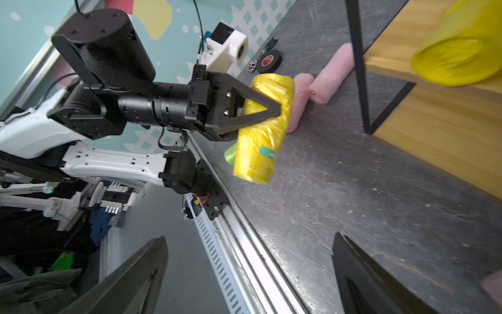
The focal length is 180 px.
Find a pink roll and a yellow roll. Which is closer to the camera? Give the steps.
Pink roll: at (328, 81), depth ≈ 39.3 cm
Yellow roll: at (443, 58), depth ≈ 14.5 cm
Depths: 14.5 < 39.3
Closer to the camera: yellow roll
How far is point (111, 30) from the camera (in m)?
0.16
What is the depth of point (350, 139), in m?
0.36
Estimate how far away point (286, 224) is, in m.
0.36
